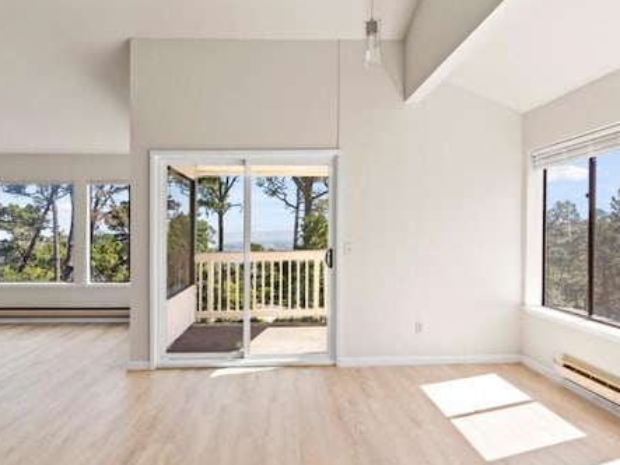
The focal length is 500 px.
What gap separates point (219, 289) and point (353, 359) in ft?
5.11

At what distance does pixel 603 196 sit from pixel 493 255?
3.68ft

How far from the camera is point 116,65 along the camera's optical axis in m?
4.87

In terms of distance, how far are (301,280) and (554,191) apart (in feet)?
8.22

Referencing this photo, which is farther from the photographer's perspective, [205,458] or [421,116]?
[421,116]

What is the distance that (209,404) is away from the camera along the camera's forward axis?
362 cm

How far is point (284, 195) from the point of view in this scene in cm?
471

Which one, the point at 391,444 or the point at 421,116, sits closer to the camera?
the point at 391,444

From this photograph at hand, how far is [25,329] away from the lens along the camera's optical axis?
6.40 meters

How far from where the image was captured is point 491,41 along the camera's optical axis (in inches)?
148

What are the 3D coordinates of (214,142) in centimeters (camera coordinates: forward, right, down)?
(455, -88, -83)

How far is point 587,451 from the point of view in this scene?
9.48ft

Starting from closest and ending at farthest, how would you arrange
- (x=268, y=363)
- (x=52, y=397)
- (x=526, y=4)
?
(x=526, y=4), (x=52, y=397), (x=268, y=363)

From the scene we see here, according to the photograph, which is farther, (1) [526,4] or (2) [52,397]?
(2) [52,397]

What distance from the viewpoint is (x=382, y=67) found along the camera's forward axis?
467cm

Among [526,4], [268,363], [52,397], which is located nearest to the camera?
[526,4]

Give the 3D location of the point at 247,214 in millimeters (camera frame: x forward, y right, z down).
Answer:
(4682, -600, -166)

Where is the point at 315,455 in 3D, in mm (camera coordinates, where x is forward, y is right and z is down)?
(2790, 29, 1248)

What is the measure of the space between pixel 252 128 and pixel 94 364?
2.70 meters

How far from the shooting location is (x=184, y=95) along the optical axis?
4522mm

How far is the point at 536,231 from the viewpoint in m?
4.70

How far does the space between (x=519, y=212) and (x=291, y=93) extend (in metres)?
2.43

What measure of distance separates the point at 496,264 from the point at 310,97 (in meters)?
2.36
